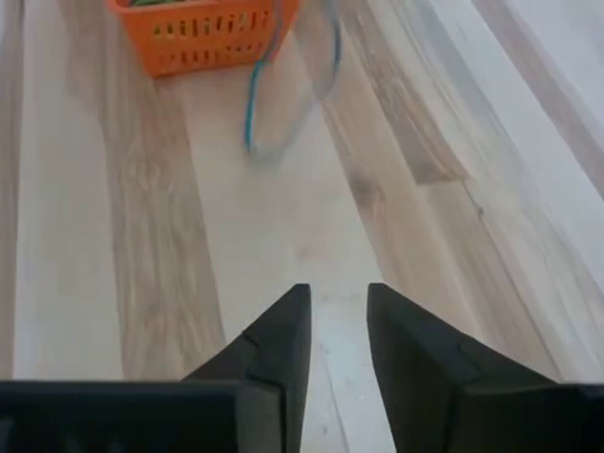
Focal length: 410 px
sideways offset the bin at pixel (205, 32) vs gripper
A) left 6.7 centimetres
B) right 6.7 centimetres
A

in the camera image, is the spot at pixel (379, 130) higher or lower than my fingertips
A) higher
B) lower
A

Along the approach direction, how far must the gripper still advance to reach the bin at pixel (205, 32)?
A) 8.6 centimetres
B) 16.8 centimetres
B

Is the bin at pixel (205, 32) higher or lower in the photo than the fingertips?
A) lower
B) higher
B

